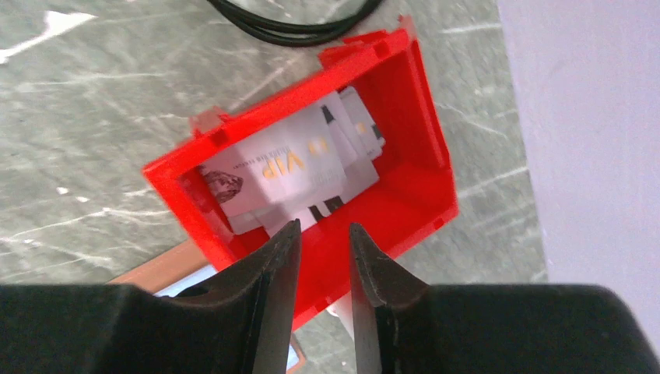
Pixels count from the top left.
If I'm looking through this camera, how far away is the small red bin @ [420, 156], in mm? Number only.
256

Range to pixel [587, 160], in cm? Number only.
29.4

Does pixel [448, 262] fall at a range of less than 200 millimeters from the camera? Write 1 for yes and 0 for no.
0

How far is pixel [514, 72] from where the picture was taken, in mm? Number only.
305

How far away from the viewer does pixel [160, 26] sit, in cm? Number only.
19.1

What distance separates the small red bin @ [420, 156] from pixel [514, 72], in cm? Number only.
13.6

